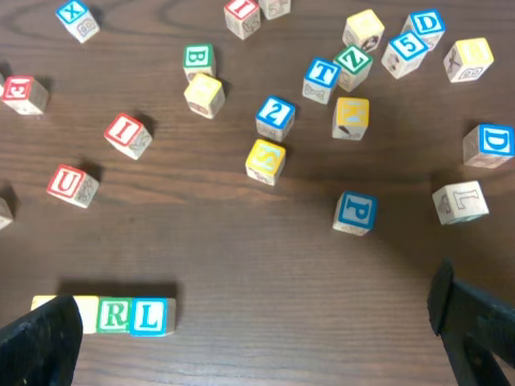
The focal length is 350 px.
| left or right the yellow-faced cube at (x=265, y=162) | Right |
| the yellow cube at (x=351, y=114) offset from gripper (L/R) | Right by 10 centimetres |
| fingertips to the yellow cube at (x=351, y=114) along approach axis | 27 centimetres |
